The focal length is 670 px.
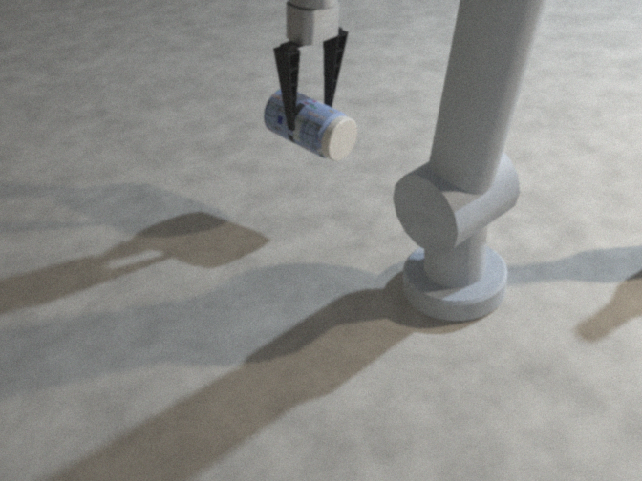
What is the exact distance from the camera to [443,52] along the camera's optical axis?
5.124ft

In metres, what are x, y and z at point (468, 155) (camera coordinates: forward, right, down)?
(0.724, 0.160, -0.093)

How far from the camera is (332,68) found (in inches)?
38.35

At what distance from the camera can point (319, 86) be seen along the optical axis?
58.29 inches

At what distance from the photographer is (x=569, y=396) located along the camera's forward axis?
74.4 centimetres

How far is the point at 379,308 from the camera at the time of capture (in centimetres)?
89.3

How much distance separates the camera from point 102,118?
4.780ft

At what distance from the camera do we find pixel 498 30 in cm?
61.7

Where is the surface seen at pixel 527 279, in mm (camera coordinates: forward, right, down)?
(907, 283, 53)

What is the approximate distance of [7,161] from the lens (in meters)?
1.342

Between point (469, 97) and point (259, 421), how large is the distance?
42.4 cm

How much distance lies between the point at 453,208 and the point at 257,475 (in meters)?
0.358

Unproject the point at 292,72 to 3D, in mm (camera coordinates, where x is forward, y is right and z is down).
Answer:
(920, -38, -230)

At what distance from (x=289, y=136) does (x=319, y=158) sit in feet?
0.767

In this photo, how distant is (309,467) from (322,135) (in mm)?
460

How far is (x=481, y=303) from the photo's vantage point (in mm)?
841

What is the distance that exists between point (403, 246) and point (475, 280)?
161 millimetres
